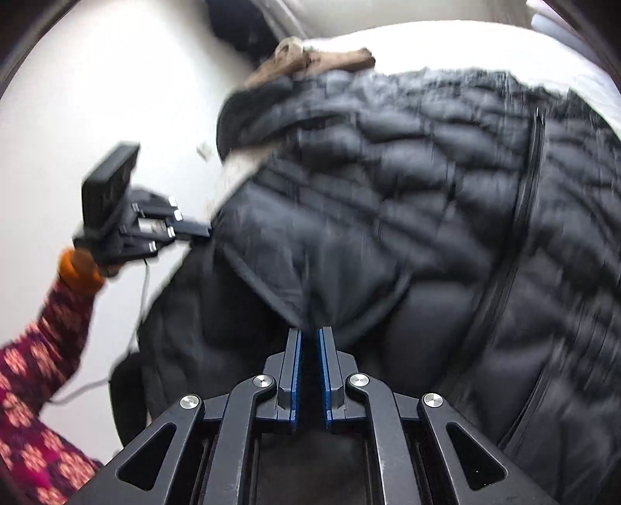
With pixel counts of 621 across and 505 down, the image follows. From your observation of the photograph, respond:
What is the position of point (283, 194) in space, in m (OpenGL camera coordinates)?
(-0.027, 0.073, -0.221)

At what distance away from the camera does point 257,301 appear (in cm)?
16.8

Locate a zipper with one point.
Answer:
(523, 202)

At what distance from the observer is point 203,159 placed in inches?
45.56

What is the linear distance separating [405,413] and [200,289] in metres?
0.182

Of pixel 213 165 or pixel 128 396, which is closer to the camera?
pixel 128 396

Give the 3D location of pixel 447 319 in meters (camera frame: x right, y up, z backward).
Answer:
(0.077, -0.028, -0.117)

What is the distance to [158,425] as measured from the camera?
0.048 metres

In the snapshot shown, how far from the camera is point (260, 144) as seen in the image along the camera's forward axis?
1.039ft

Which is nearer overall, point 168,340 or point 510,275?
point 510,275

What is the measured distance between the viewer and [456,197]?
14.8 cm

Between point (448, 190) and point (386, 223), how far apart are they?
5.7 centimetres

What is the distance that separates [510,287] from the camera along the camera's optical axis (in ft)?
0.353

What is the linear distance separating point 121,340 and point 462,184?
1.055m

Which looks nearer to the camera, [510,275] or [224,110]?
[510,275]

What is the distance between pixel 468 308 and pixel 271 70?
23.63 inches

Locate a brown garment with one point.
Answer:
[310,58]

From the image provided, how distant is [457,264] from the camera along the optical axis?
0.130 meters

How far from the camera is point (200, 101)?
1082 millimetres
